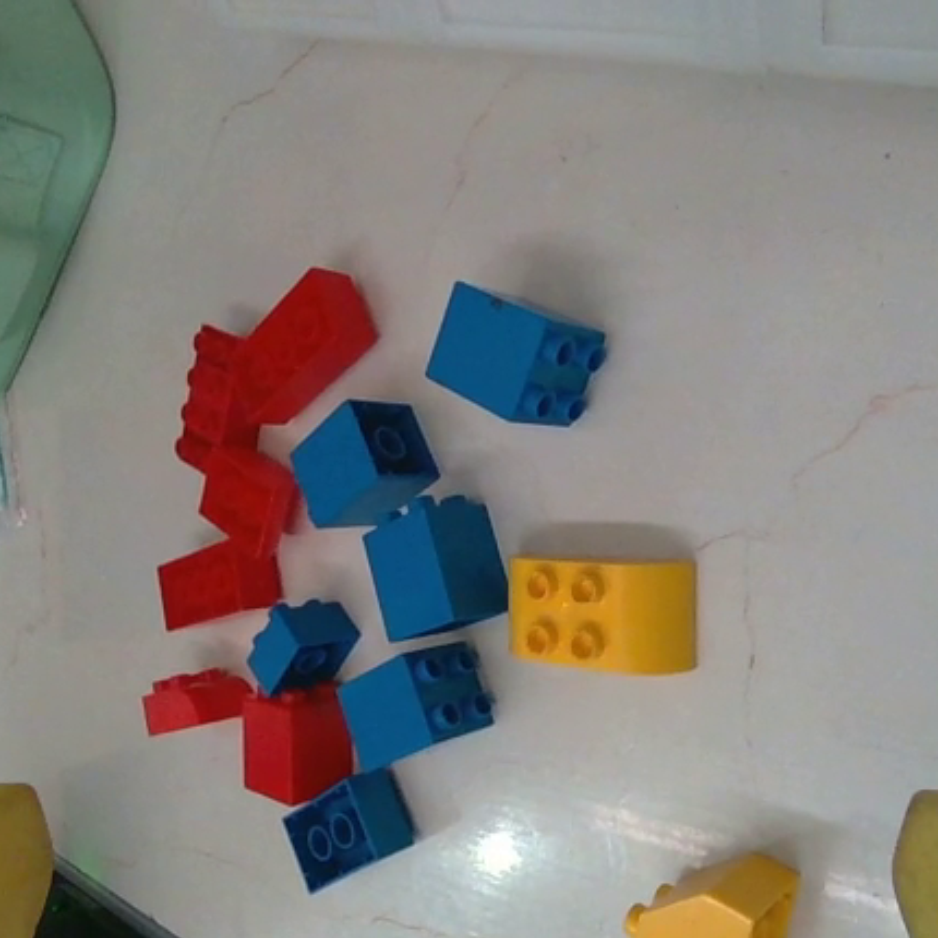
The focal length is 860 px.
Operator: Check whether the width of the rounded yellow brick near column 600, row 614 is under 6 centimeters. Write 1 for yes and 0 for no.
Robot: 1
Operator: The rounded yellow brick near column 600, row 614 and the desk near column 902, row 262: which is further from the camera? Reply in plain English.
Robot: The rounded yellow brick, by depth.
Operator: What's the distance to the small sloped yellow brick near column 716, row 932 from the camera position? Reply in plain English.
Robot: Close to 21.2 centimeters.
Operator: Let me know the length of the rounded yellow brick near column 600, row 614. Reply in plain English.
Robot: around 5.6 centimeters
